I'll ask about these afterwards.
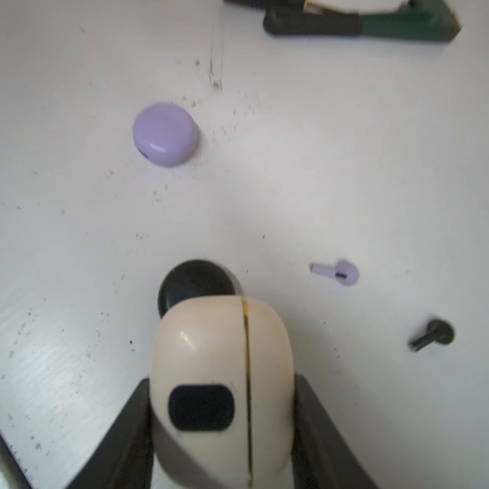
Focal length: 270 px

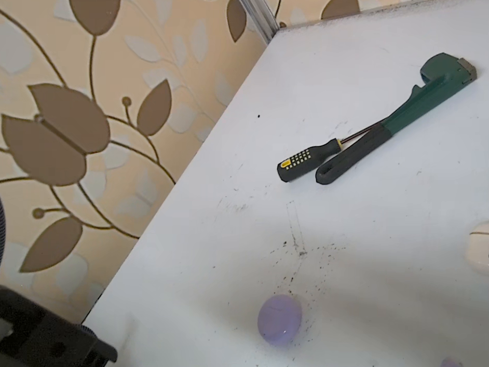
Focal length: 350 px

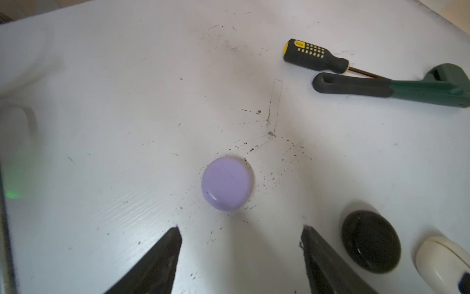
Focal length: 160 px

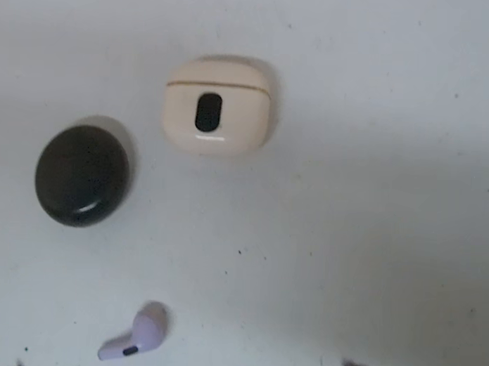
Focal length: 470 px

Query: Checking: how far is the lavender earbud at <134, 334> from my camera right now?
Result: The lavender earbud at <134, 334> sits about 21.6 cm away.
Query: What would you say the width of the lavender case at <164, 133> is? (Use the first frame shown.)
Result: Somewhere near 5.1 cm.
